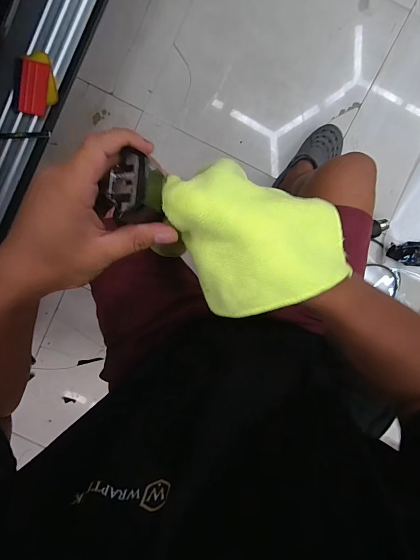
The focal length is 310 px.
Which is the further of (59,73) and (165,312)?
(59,73)

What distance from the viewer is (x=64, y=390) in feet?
3.542

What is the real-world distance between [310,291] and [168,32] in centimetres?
102.4

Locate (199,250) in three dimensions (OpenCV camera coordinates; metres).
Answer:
(-0.009, -0.024, 0.249)

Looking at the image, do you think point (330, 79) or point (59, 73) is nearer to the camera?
point (59, 73)

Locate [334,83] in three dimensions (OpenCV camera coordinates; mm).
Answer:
(374, -590, 939)

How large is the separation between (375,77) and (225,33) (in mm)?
467

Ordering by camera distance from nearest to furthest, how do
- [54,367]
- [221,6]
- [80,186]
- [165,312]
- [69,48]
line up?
[80,186] → [165,312] → [69,48] → [221,6] → [54,367]

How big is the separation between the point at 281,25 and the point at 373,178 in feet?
2.256

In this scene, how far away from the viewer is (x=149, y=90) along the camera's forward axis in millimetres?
945

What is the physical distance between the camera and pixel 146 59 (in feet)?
3.057

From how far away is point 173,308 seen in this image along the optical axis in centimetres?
47.0

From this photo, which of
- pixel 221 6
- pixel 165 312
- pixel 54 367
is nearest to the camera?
pixel 165 312

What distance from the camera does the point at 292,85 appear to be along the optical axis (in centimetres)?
94.3

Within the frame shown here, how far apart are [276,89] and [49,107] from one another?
2.124 feet

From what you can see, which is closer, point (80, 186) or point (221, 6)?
point (80, 186)

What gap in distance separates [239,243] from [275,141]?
0.842 metres

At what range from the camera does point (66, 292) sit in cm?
102.7

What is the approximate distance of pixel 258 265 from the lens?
234mm

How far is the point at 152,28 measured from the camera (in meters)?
0.921

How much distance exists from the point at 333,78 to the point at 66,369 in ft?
4.181

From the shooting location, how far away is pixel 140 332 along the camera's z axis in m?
0.467

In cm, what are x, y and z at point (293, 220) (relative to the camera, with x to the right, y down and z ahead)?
(6.2, -4.4, 23.2)
